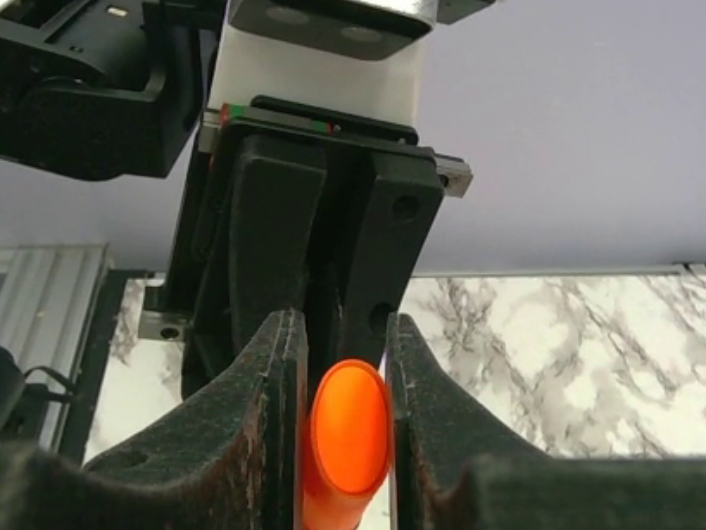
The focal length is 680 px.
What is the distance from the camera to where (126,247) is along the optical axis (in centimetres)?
76.6

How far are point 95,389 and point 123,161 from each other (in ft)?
1.240

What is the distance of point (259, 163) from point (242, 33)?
1.39 inches

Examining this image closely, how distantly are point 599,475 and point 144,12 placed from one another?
0.241 meters

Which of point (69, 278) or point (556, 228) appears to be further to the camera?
point (556, 228)

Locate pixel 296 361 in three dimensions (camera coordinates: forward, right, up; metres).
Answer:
(0.114, -0.009, -0.016)

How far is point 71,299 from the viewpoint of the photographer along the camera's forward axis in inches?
25.93

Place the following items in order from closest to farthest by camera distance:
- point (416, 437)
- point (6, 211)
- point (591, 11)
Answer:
point (416, 437)
point (591, 11)
point (6, 211)

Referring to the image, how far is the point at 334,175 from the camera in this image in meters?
0.179

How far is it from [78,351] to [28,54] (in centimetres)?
42.5

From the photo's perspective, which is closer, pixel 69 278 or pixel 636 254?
pixel 69 278

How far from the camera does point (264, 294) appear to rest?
0.587 feet

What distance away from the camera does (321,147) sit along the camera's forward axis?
6.83 inches

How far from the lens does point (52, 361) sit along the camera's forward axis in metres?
0.603

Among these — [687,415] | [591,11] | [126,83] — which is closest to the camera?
[126,83]

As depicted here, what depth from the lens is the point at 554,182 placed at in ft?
2.567

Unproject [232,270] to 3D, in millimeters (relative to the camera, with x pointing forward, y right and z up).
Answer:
(176, -31, -1)

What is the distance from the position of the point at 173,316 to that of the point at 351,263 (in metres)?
0.066

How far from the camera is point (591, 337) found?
2.107ft

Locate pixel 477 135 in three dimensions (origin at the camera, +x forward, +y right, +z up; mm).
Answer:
(725, 135, 140)

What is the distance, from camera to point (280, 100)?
0.179m

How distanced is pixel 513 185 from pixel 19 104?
2.003ft

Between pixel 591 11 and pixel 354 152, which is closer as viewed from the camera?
pixel 354 152
